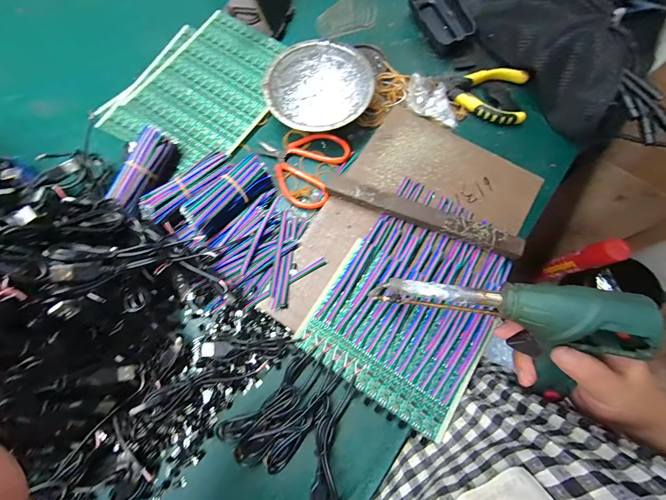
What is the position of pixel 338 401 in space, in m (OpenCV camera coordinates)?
(0.005, 0.145, 0.272)

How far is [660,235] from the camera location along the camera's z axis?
80.7 centimetres

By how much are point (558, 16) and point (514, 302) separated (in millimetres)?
354

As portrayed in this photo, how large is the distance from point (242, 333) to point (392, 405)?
0.16 m

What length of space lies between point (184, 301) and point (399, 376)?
0.24 metres

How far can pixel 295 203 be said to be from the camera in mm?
333

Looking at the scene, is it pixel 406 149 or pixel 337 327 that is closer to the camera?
pixel 337 327

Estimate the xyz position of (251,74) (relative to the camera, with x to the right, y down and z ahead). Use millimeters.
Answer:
(-109, -232, 377)

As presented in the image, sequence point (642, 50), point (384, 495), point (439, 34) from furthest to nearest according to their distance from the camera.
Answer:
1. point (439, 34)
2. point (642, 50)
3. point (384, 495)

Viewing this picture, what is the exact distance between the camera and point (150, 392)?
0.27 meters

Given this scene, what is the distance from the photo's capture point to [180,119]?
360 millimetres

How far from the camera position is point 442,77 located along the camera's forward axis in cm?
37.8

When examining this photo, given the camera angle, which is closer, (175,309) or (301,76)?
(175,309)

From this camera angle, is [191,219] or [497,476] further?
[191,219]

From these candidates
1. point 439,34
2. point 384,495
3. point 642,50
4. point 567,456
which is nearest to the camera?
point 567,456

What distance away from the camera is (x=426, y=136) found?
350 millimetres

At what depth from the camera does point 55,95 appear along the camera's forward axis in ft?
1.27

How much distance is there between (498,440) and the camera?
0.23 metres

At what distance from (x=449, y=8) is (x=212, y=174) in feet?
1.30

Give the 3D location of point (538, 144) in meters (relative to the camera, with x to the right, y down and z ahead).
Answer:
(0.258, -0.132, 0.359)

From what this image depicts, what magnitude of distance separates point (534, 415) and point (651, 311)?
0.12 meters

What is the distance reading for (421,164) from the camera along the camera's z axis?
34.2 centimetres

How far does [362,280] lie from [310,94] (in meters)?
0.25
